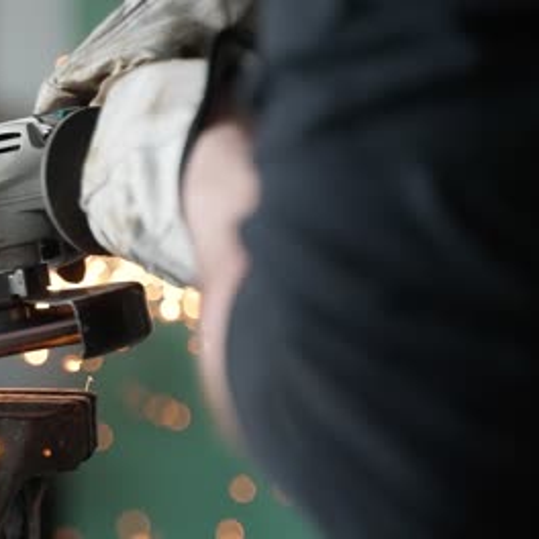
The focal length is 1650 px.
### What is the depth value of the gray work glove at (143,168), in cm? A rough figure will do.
58 cm.

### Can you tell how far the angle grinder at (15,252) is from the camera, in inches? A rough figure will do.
28 in.

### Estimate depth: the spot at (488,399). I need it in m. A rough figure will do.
0.45 m.

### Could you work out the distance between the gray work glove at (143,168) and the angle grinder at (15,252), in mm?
149 mm.

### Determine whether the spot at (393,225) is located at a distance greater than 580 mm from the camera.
Nope.

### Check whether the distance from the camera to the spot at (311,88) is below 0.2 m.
Nope.

